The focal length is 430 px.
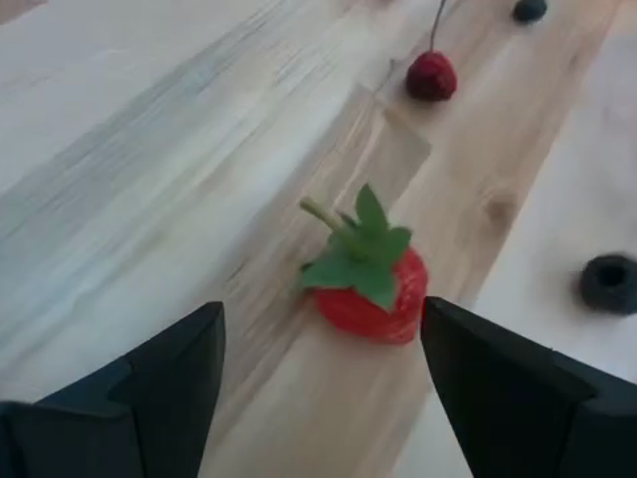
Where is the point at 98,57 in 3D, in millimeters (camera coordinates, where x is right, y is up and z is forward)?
(-70, 58, 132)

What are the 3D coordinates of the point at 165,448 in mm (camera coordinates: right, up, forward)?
(-24, -33, 65)

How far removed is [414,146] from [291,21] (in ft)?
0.229

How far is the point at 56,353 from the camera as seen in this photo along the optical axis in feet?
0.329

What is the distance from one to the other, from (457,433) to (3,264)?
0.114 metres

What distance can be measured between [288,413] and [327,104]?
4.31 inches

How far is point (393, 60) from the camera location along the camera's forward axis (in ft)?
0.612

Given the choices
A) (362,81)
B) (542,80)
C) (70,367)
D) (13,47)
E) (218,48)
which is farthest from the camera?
(542,80)

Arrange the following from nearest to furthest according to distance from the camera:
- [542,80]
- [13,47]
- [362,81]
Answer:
[13,47] → [362,81] → [542,80]

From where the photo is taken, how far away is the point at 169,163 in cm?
12.9

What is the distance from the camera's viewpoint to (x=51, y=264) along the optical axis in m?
0.106

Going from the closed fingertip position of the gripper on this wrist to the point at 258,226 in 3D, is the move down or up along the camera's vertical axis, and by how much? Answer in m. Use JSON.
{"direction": "up", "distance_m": 0.024}

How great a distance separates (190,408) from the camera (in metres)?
0.076

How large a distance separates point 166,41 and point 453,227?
4.85 inches

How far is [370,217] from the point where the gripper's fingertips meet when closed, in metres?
0.032

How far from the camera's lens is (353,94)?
6.70 inches

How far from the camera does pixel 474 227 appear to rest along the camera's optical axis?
17.1 cm

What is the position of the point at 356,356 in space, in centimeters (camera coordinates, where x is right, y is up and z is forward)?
(1.1, -3.6, 13.3)

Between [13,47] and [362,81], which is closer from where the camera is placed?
[13,47]

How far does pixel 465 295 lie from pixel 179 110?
11.7 cm

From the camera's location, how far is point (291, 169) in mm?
147

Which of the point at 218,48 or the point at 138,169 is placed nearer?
the point at 138,169

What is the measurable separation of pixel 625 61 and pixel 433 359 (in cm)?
26.0

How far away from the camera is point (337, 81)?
17.0 centimetres

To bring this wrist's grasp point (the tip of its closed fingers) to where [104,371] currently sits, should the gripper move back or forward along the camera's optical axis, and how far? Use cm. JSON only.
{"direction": "back", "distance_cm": 4.4}

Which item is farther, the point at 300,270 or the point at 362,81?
the point at 362,81

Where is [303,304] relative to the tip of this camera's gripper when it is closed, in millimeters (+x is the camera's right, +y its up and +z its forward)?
(-5, 0, 22)
